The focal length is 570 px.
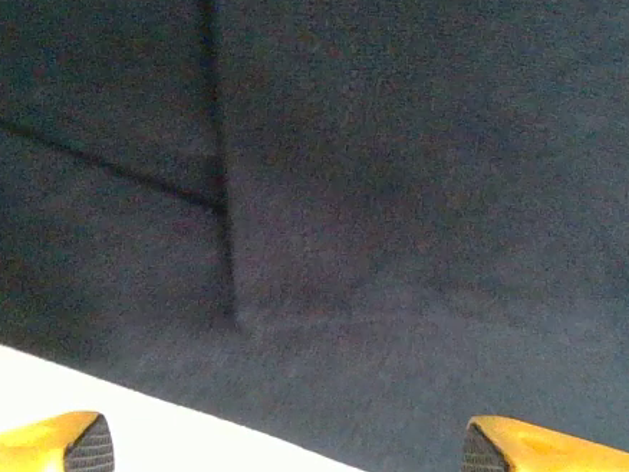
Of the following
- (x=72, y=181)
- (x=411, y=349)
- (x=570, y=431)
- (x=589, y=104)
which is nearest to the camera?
(x=72, y=181)

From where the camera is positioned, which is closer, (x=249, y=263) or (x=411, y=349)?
(x=249, y=263)

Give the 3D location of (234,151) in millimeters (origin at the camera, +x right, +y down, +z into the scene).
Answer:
(-15, -16, 106)

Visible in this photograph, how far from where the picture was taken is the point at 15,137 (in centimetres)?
9.3

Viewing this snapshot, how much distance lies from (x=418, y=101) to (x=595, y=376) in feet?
0.37

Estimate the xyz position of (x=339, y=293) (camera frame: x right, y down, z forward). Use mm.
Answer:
(6, 13, 131)

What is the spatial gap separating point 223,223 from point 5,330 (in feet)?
0.16

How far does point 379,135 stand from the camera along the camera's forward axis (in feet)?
0.37

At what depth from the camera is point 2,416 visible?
0.12 meters

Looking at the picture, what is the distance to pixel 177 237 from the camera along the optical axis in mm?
112

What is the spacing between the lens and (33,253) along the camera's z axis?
0.340ft

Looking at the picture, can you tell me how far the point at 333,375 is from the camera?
0.14 m

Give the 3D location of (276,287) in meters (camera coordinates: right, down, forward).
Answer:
(-0.009, 0.011, 0.125)

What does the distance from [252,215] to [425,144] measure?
0.04 metres

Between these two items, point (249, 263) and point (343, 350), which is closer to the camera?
point (249, 263)

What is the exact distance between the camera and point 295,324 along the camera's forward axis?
13.1 centimetres

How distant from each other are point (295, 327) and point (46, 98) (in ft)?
0.24

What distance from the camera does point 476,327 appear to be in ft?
0.49

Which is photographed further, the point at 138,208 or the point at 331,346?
the point at 331,346

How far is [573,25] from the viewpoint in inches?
4.47

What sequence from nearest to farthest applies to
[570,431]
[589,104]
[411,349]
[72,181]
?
1. [72,181]
2. [589,104]
3. [411,349]
4. [570,431]

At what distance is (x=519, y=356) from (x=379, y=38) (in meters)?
0.10

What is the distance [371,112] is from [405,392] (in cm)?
8.0
